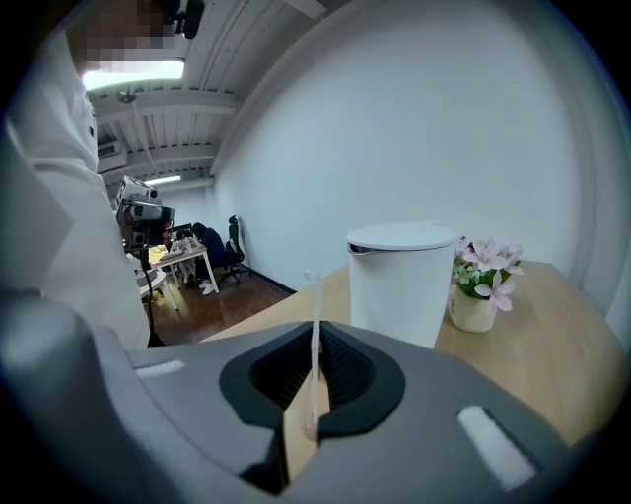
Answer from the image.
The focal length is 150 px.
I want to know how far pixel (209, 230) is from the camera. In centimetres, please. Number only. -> 223.3
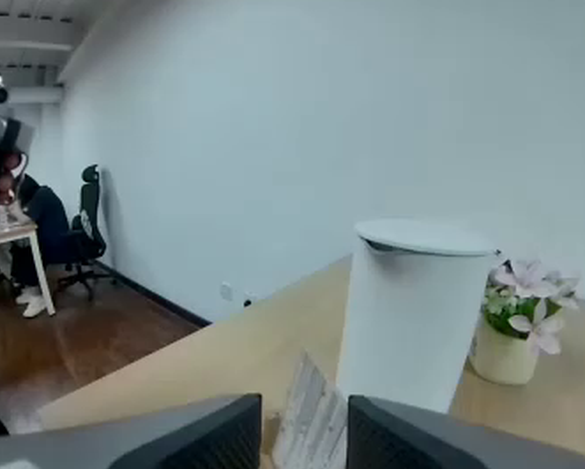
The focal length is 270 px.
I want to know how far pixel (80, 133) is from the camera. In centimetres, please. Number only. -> 263.8
